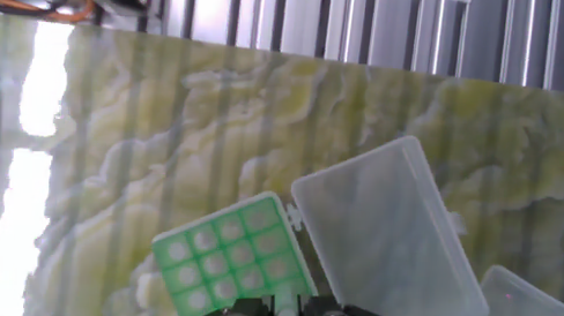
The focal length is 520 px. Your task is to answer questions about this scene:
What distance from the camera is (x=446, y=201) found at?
46.1 cm

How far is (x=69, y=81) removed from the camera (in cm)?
47.0

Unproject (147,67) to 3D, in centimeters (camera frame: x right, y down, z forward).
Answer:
(-12.0, -8.1, 46.9)

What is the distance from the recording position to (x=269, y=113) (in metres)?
0.466

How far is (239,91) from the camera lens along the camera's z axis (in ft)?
1.531

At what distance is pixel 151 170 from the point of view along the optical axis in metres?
0.467

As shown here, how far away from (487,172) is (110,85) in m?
0.343

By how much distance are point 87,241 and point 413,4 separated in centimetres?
35.9

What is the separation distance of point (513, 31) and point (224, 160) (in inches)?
11.19

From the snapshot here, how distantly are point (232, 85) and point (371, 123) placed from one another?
128 millimetres

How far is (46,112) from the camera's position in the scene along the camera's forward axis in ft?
1.541

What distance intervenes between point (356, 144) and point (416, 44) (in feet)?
0.347

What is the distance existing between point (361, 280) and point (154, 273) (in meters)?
0.182

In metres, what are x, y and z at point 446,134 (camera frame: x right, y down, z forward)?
(0.147, -0.021, 0.462)

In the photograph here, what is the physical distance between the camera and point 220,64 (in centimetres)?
46.7

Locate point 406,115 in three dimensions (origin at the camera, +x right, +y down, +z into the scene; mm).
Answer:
(111, -38, 463)

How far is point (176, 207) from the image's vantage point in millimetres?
466

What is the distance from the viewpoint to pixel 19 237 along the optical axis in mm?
468
